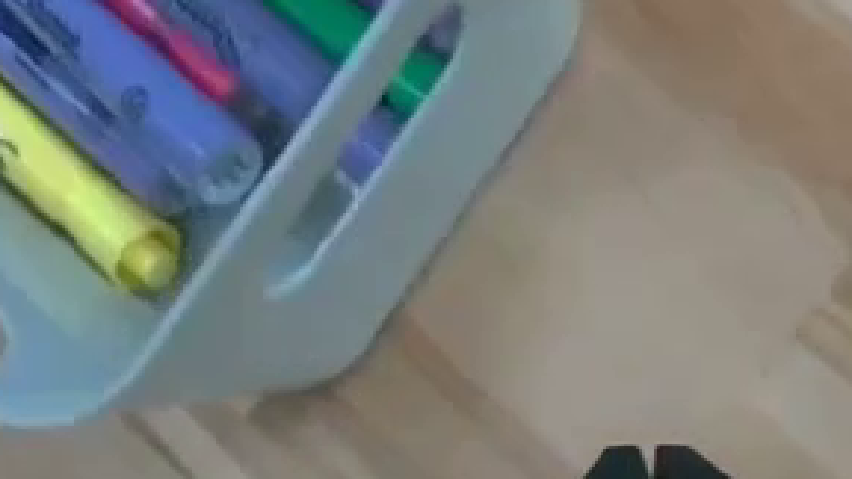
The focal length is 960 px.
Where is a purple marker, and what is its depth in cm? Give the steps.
Pixel: (170, 116)
Edge pixels: (71, 71), (118, 17)
Span in the image = sqrt((118 - 71)^2 + (71 - 17)^2) = 72 px
True span: about 1.7 cm
Depth = focal length * true span / span in the image = 960 * 1.7 / 72 = 22.7 cm
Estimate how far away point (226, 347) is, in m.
0.16
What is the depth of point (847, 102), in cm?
20.5
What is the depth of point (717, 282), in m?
0.21
